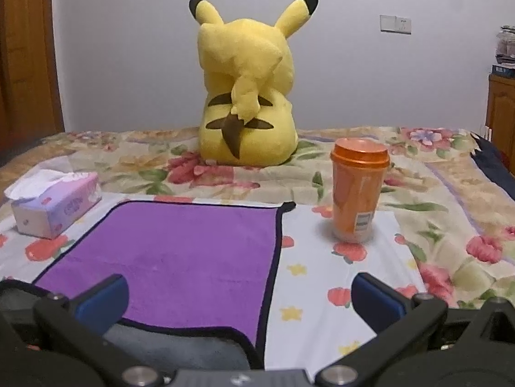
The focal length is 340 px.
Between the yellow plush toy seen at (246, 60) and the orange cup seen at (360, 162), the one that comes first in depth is the orange cup.
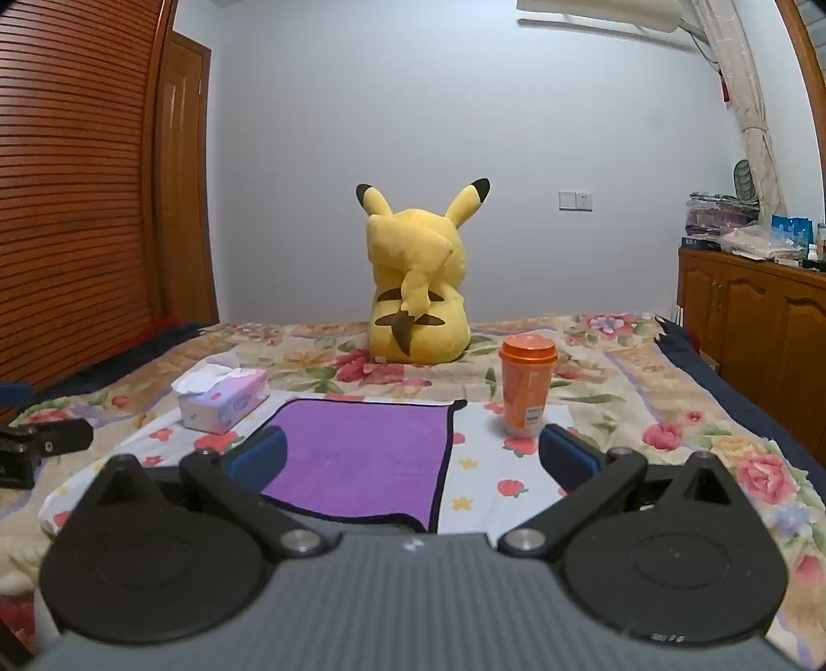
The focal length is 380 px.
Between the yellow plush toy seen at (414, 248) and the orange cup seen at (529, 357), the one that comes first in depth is the orange cup.
